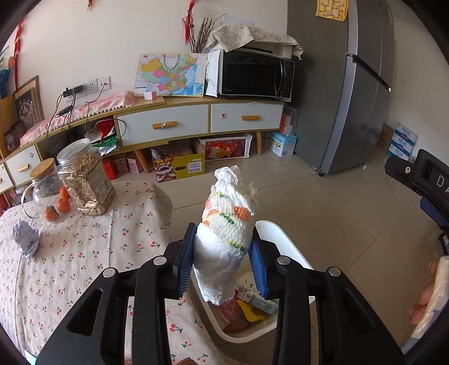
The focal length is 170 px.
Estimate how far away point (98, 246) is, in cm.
25.1
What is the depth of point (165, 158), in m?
0.880
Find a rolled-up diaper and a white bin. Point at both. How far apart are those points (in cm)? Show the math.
Rolled-up diaper: at (224, 233), depth ~ 9.6 cm
White bin: at (280, 239), depth ~ 37.1 cm
Difference in the image plane ~ 16.7 cm
Depth difference = 37.1 - 9.6 = 27.5 cm
Straight-line distance = sqrt(difference in the image plane**2 + depth difference**2) = sqrt(16.7**2 + 27.5**2) = 32.2 cm
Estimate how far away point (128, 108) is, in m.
0.684
